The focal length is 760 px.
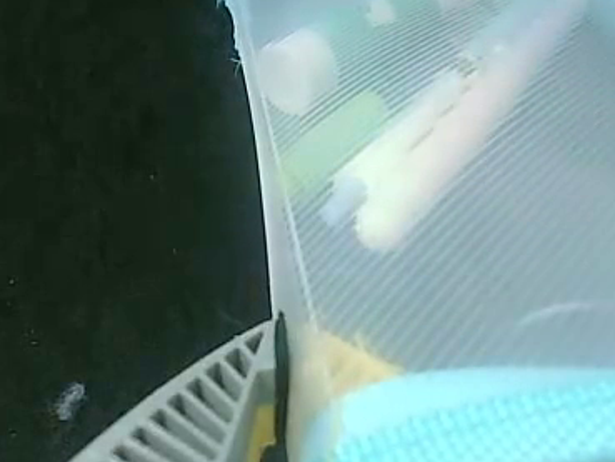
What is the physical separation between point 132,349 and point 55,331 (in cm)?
2.6

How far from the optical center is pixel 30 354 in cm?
25.8

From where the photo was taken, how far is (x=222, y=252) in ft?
0.88

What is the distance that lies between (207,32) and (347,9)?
0.05m

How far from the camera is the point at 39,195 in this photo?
0.27 meters

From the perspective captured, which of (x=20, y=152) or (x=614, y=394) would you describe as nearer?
(x=614, y=394)

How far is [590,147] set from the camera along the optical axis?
0.805 feet

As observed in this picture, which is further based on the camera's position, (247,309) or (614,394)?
(247,309)

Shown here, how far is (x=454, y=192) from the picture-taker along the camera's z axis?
0.780ft

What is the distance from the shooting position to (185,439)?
0.11 metres

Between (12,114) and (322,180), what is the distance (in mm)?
117

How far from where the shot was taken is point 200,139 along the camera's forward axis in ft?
0.90

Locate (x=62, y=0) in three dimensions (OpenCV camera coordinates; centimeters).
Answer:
(-8.9, -8.4, 28.7)

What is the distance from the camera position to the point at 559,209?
235 mm

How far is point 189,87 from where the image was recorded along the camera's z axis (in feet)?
0.92

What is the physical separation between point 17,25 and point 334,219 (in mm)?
143

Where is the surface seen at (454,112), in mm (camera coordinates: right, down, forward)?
(50, -40, 254)

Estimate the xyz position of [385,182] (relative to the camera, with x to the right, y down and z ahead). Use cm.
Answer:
(2.5, -1.5, 24.0)

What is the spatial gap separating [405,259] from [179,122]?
101 millimetres

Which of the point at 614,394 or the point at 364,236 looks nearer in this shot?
the point at 614,394

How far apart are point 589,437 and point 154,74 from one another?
0.22m
